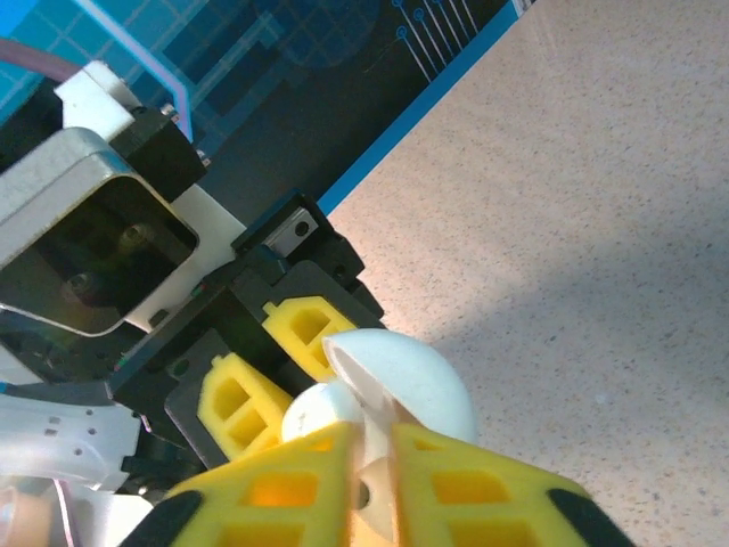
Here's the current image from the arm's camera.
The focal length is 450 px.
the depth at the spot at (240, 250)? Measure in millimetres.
Close to 168 millimetres.
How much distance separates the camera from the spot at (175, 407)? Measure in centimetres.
The depth is 13.9 centimetres.
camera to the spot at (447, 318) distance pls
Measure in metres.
Roughly 0.465 metres from the viewpoint.
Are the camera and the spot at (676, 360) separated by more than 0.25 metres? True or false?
true
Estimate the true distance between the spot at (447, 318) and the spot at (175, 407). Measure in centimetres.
I'd say 35.7 centimetres.
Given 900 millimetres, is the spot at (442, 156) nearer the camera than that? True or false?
true
